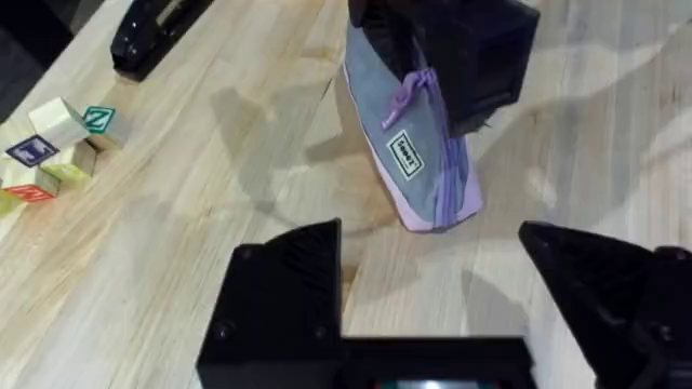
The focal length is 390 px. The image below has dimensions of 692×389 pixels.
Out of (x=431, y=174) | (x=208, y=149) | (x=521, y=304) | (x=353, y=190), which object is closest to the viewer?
(x=431, y=174)

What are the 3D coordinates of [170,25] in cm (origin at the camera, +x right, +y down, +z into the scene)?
(-19.7, -19.8, 44.9)

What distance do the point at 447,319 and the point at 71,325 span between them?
1.008ft

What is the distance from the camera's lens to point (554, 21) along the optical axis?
0.44 metres

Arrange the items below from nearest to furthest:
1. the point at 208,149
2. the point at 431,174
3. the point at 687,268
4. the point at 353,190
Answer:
the point at 687,268
the point at 431,174
the point at 353,190
the point at 208,149

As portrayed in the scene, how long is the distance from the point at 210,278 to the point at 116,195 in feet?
0.43

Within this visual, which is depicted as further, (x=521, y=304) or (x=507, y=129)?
(x=507, y=129)

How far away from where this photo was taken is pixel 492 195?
35.5 centimetres

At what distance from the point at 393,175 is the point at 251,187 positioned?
5.38 inches

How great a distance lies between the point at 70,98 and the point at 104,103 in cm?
4.1

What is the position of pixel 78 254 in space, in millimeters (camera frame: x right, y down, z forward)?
(-236, 50, 352)

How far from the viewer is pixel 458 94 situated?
8.50 inches

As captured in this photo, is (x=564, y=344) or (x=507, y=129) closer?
(x=564, y=344)

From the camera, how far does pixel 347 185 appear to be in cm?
36.6

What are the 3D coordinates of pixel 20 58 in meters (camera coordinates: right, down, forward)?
(-1.174, -0.508, 1.431)

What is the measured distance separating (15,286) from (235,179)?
0.21 meters

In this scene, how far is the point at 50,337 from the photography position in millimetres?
322

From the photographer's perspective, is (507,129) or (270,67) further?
(270,67)

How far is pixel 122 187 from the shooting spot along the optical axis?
378 mm

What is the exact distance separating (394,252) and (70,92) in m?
0.39

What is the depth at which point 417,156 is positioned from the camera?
29.8 cm

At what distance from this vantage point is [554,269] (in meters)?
0.17

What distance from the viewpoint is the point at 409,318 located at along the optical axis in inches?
12.37
